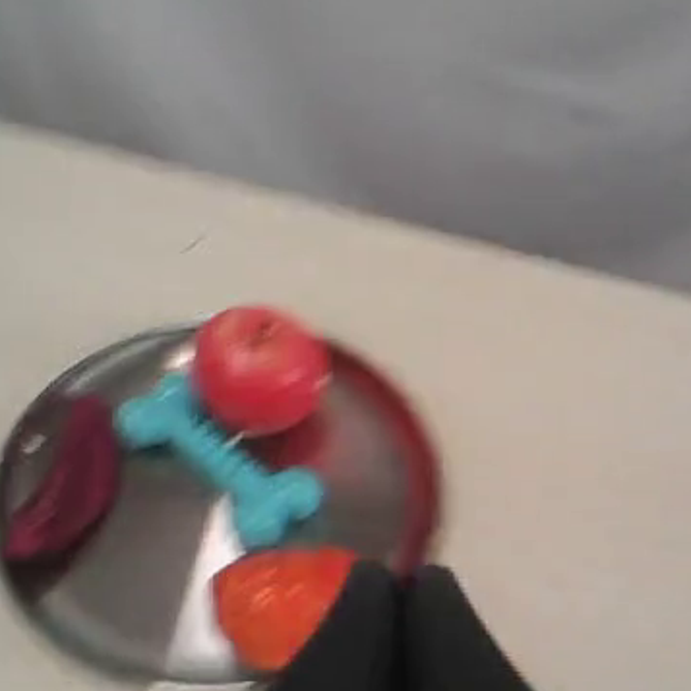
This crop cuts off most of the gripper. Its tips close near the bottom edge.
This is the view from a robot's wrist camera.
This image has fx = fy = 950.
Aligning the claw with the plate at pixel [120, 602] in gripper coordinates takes 5 inches left and 9 inches down.
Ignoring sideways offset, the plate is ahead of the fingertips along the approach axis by 14 inches.
